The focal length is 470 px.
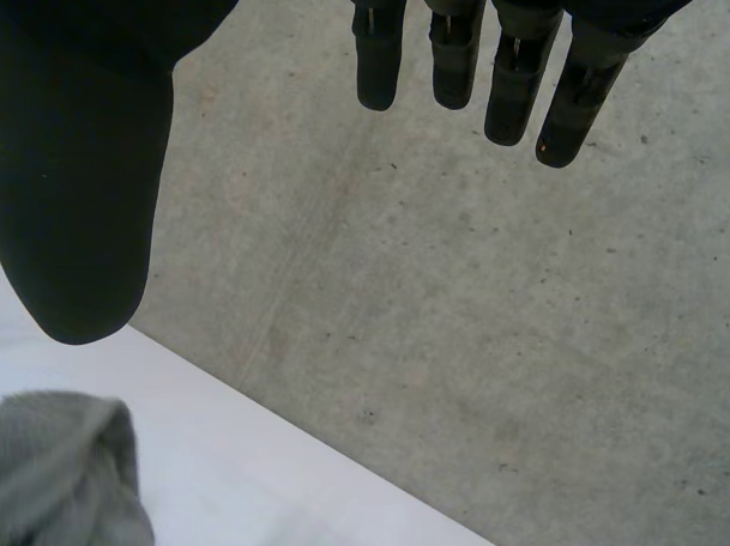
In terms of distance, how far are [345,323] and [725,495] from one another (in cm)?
55.6

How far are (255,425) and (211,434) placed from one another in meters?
0.08

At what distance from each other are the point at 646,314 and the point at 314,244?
0.48 m

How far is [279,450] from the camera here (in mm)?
658

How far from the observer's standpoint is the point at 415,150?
69.3 cm

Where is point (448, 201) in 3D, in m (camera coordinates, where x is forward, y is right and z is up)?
(0.685, 0.121, 0.103)

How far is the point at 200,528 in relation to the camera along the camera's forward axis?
1.531 feet

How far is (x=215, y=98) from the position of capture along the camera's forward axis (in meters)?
0.76

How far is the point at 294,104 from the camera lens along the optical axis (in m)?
0.73

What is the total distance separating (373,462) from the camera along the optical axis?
0.72 meters

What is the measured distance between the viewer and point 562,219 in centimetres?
65.4

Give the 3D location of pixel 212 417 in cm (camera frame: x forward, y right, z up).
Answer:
(66.3, -21.5, -20.4)

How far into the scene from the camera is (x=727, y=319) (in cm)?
61.5

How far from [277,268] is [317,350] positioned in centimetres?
14.2

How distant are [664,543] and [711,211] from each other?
0.45 m

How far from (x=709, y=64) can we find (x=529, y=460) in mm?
582

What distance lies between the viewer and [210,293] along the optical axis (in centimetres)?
76.9

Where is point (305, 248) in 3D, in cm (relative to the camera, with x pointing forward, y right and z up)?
(73.3, -9.3, 3.8)
